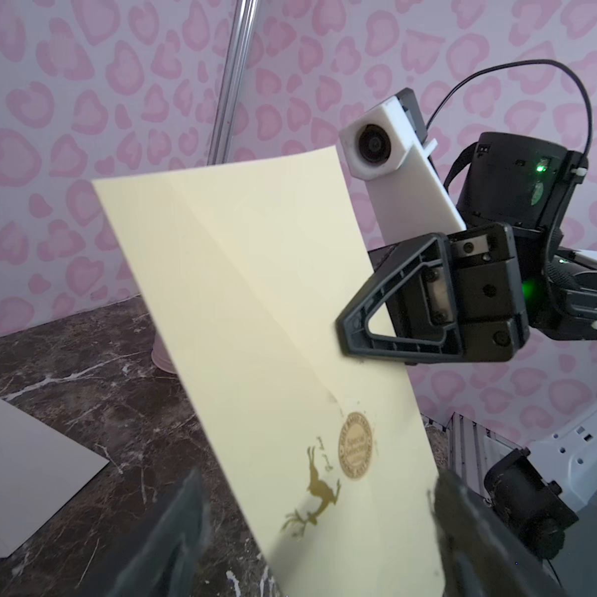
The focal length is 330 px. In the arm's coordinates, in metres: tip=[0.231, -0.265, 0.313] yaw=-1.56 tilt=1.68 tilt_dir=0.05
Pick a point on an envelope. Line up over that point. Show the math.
Envelope: pixel (241, 239)
Spot straight below the gripper: (286, 562)
Gap right in the image ≈ -0.044 m
Gap up in the image ≈ 0.035 m
Image right, in the arm's axes = (cos(yaw), sin(yaw)) = (cos(-1.56), sin(-1.56)) = (0.011, -1.000)
Image up, in the arm's axes = (-sin(yaw), cos(yaw)) = (1.000, 0.011)
Move = gap right × image right + gap up × image up = -0.044 × (0.011, -1.000) + 0.035 × (1.000, 0.011) = (0.035, 0.044) m
Target = tip + move = (0.231, -0.265) + (0.035, 0.044) = (0.266, -0.221) m
Length of the move = √(0.035² + 0.044²) = 0.056 m
Lined up to begin with (within 0.02 m)? 0.056 ≥ 0.02, so no
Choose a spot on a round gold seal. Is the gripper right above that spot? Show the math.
Round gold seal: pixel (356, 432)
Spot straight below the gripper: (286, 562)
Gap right in the image ≈ 0.021 m
Gap up in the image ≈ 0.043 m
Image right, in the arm's axes = (cos(yaw), sin(yaw)) = (cos(-1.56), sin(-1.56)) = (0.011, -1.000)
Image up, in the arm's axes = (-sin(yaw), cos(yaw)) = (1.000, 0.011)
Move = gap right × image right + gap up × image up = 0.021 × (0.011, -1.000) + 0.043 × (1.000, 0.011) = (0.043, -0.021) m
Target = tip + move = (0.231, -0.265) + (0.043, -0.021) = (0.274, -0.286) m
Length of the move = √(0.043² + (-0.021)²) = 0.048 m
Lined up (within 0.02 m)? 0.048 ≥ 0.02, so no
